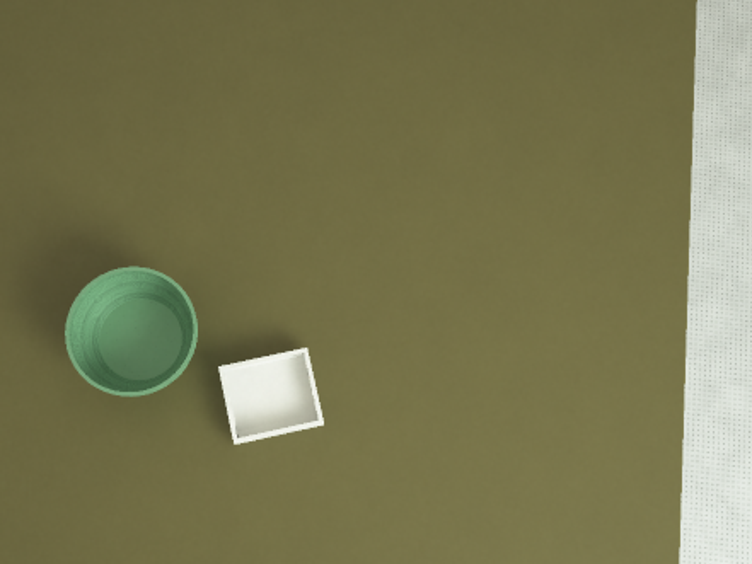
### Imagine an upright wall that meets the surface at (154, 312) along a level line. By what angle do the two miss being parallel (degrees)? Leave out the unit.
89

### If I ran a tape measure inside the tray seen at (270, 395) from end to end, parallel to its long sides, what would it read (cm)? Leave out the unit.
7.3

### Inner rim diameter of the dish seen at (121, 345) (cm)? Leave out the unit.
10.6

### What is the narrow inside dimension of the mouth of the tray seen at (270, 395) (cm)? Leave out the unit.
6.2

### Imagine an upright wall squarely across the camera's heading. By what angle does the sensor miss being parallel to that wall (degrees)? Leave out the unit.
75

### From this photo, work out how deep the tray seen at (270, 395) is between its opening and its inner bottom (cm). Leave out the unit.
1.4

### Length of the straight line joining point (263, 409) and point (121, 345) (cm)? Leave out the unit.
14.1

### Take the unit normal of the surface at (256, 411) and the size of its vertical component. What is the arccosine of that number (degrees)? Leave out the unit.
0

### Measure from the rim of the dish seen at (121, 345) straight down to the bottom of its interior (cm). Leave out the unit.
4.3

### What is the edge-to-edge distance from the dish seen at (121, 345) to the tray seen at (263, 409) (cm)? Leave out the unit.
2.6

